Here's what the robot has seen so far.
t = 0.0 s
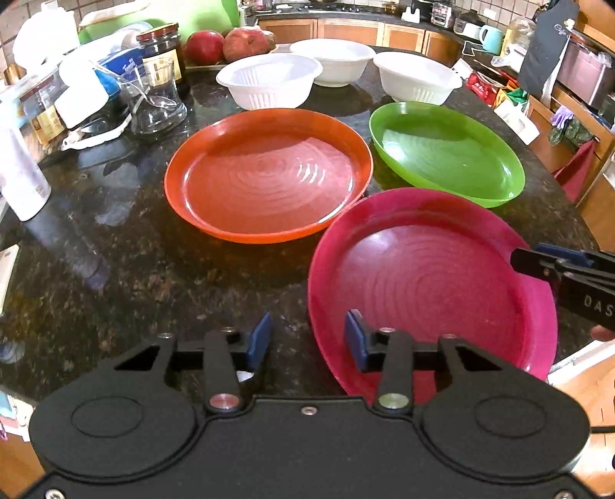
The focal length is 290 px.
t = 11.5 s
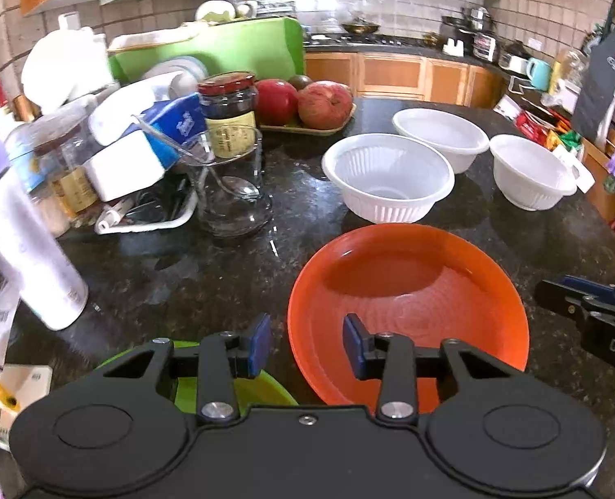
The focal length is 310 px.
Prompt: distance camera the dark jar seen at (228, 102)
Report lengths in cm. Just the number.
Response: 28.6

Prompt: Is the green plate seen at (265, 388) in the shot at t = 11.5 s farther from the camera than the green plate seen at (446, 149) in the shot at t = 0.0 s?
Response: no

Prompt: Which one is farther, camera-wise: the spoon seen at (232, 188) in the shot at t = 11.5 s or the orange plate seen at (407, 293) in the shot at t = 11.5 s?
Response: spoon

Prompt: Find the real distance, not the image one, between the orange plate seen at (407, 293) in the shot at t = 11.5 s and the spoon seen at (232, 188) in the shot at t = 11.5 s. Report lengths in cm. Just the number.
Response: 18.5

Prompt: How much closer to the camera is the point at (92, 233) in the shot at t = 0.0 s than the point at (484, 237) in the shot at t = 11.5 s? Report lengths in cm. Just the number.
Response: 6.6

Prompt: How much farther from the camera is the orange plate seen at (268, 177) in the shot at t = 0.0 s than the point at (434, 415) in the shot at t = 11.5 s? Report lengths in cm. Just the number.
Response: 19.3

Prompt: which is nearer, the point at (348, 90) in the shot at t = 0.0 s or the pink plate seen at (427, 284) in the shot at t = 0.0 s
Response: pink plate seen at (427, 284) in the shot at t = 0.0 s

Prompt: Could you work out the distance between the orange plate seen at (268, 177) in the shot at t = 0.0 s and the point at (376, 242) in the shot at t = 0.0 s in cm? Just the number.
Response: 11.1

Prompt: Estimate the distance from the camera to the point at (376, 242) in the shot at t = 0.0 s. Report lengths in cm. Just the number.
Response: 20.7

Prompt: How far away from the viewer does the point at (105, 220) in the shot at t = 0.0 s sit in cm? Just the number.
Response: 22.2

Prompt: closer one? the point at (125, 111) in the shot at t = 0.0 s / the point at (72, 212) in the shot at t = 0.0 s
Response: point at (72, 212) in the shot at t = 0.0 s

